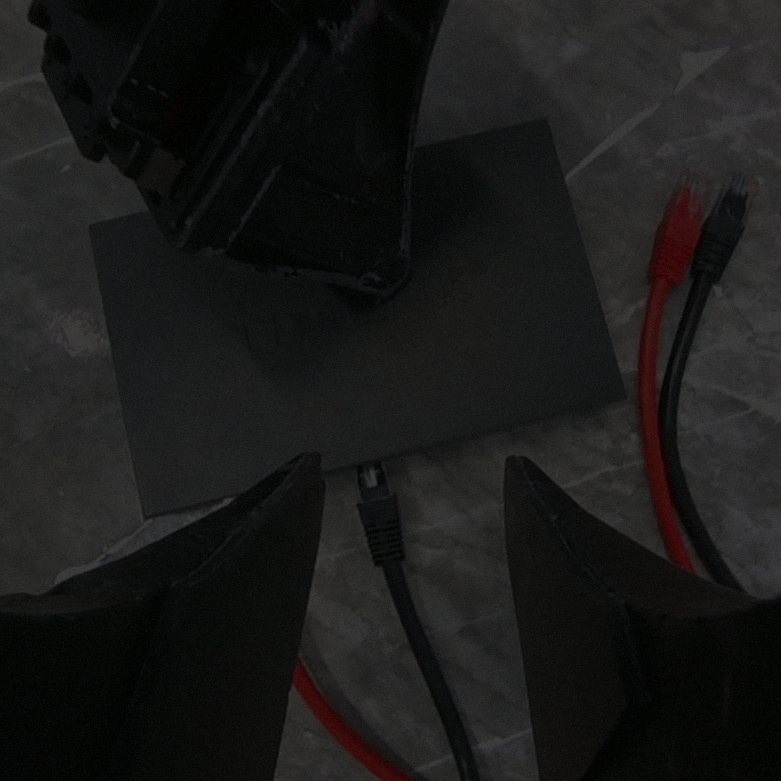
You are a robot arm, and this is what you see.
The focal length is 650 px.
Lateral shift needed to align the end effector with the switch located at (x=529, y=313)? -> right 1.4 in
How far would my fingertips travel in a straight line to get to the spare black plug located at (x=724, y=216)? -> 6.3 in
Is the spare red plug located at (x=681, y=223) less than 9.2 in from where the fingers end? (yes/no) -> yes
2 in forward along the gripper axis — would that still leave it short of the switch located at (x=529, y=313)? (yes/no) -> yes
